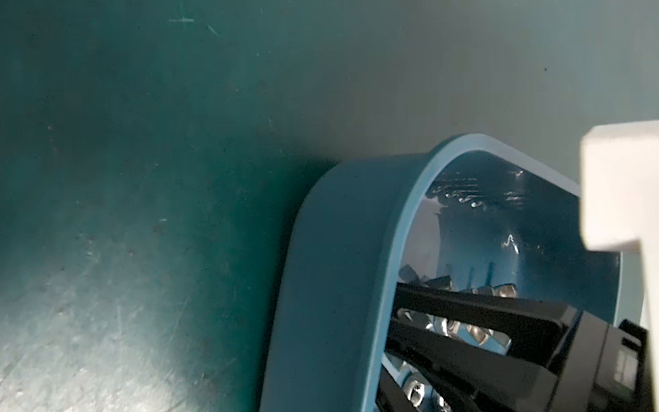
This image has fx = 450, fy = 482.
How far into the scene is pixel (30,87), counting from the camera? Reply in plain English.
Answer:
About 4.7 inches from the camera.
Measure how far pixel (610,181) and pixel (448,145) are from each other. Reply in plain English.
Answer:
1.8 inches
Range to pixel (610,181)? Reply in plain English.
Answer:
It's about 4.8 inches away.
How much further from the lens than pixel (321,372) is pixel (279,155)? Reply in plain English.
Answer:
Depth difference is 1.2 inches.
Which is the far one, pixel (448,145) or pixel (467,268)? Reply in plain English.
Answer:
Pixel (467,268) is further.
